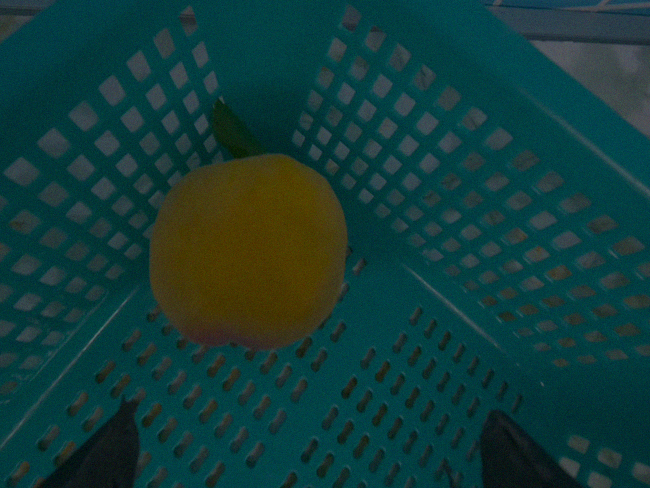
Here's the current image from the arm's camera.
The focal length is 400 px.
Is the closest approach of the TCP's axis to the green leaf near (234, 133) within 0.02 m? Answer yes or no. no
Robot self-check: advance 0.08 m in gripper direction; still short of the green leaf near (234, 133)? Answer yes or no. yes
